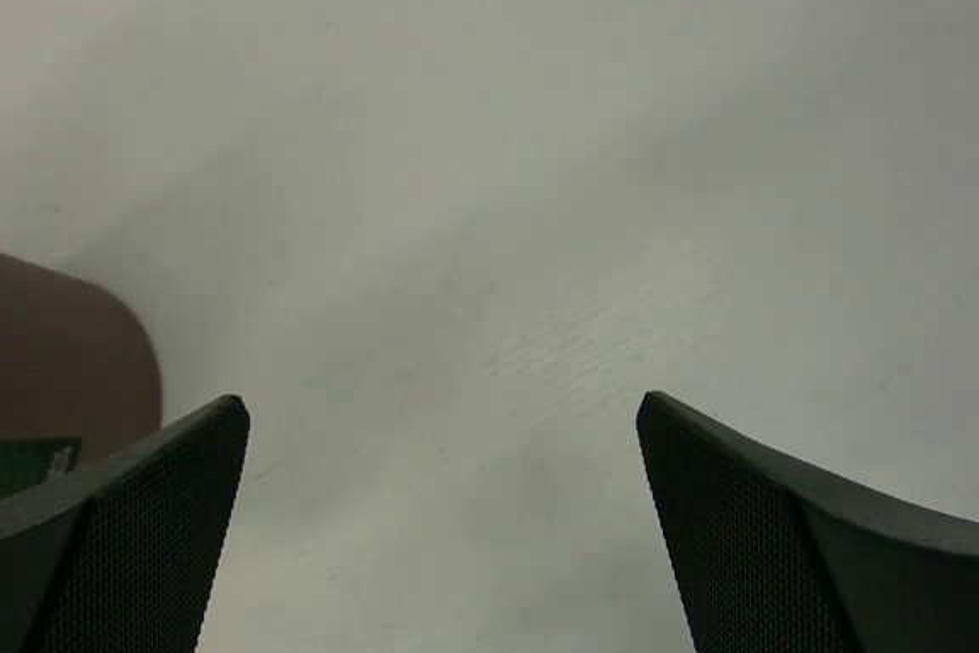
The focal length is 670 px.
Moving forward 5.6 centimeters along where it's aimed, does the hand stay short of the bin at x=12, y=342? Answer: yep
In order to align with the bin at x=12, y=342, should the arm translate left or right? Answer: Going by the photo, left.
